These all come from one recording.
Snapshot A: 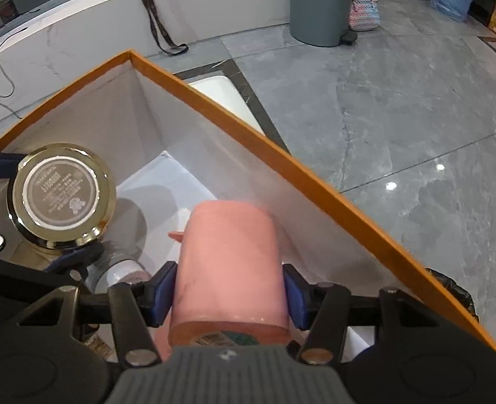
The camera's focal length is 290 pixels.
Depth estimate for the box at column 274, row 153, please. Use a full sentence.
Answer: The box at column 274, row 153 sits 13.6 cm from the camera.
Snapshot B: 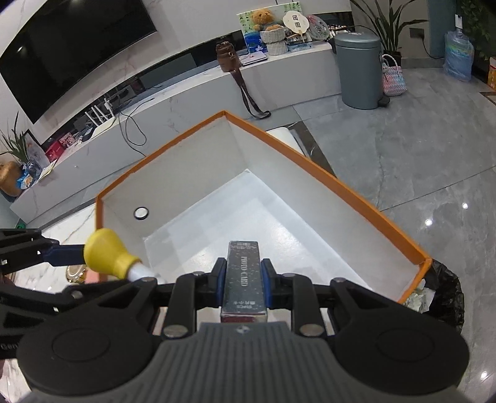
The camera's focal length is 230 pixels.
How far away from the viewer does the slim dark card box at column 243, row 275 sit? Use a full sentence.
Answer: The slim dark card box at column 243, row 275 is at a depth of 12.0 cm.
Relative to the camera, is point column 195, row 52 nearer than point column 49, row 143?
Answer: yes
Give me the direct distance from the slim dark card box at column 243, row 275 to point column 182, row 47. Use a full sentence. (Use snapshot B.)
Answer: Between the slim dark card box at column 243, row 275 and point column 182, row 47, the distance is 147.6 cm.
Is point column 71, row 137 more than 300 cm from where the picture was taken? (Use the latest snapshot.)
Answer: no
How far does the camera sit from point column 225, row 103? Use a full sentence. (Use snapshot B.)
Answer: The distance from the camera to point column 225, row 103 is 121.3 cm.
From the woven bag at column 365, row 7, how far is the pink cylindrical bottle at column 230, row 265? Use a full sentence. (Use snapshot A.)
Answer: Measured in 3D, the distance from the woven bag at column 365, row 7 to the pink cylindrical bottle at column 230, row 265 is 135.4 cm.
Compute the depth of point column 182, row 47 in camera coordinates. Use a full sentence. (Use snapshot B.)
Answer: Looking through the camera, point column 182, row 47 is about 112.8 cm away.
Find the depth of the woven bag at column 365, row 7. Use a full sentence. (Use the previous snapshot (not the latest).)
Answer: The estimated depth of the woven bag at column 365, row 7 from the camera is 102.9 cm.
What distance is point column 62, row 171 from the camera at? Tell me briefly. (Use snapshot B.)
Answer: The depth of point column 62, row 171 is 137.7 cm.
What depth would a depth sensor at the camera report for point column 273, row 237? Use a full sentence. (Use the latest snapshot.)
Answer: Point column 273, row 237 appears at a camera distance of 28.5 cm.
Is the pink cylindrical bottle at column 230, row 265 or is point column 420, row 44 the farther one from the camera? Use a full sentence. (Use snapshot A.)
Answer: Given the pink cylindrical bottle at column 230, row 265 and point column 420, row 44, the farther one from the lens is point column 420, row 44.
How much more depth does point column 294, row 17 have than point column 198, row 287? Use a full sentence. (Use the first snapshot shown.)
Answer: Subtracting the depth of point column 198, row 287 from that of point column 294, row 17 gives 92.5 cm.
